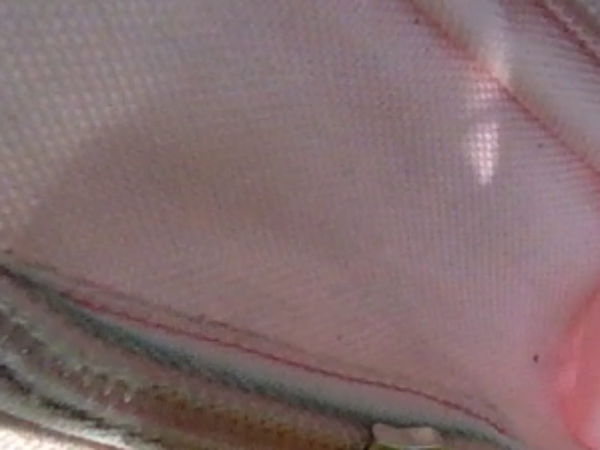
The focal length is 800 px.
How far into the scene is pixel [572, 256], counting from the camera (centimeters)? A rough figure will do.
9 centimeters
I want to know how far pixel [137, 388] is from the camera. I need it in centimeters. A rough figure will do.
7 centimeters
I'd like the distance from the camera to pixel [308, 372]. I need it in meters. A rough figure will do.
0.08 meters
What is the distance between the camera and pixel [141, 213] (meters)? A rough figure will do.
0.07 meters
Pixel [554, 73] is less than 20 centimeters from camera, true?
yes
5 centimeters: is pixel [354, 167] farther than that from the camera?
yes
